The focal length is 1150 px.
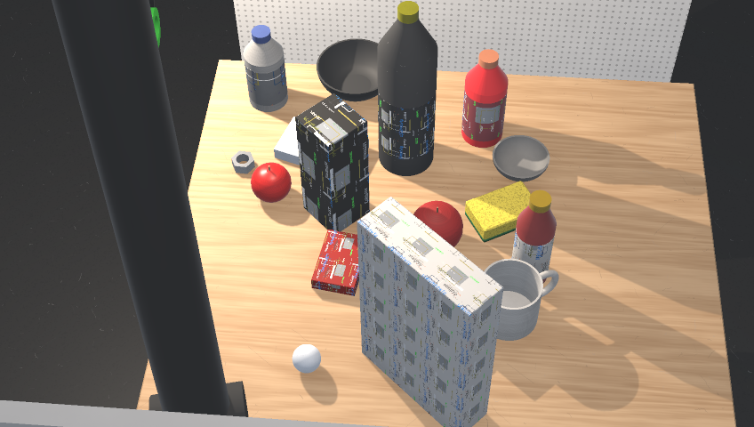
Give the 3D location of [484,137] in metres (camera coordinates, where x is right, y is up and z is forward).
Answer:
(0.171, 0.121, 1.838)

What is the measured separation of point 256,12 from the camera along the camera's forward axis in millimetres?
2159

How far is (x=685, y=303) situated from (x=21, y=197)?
176.7 centimetres

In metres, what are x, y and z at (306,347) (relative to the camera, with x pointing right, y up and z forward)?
(-0.097, -0.184, 1.583)

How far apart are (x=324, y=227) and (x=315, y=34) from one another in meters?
0.565

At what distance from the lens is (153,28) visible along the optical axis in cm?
100.9

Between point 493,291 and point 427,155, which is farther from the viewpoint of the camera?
point 427,155

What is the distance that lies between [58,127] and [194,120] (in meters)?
0.350

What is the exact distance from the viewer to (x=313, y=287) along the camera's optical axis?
66.48 inches

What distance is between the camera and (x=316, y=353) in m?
1.582

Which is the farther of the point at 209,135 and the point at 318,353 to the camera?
the point at 209,135

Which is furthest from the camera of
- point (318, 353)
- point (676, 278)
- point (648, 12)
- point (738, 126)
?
point (738, 126)

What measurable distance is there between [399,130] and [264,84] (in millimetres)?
260

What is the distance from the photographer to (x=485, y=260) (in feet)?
5.641

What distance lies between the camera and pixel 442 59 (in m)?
2.215

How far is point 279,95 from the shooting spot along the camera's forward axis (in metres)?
1.892

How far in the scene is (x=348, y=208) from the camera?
68.07 inches

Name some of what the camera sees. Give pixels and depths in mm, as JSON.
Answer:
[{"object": "bottle", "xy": [406, 93], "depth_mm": 1677}, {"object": "bowl", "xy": [349, 69], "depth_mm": 1963}]
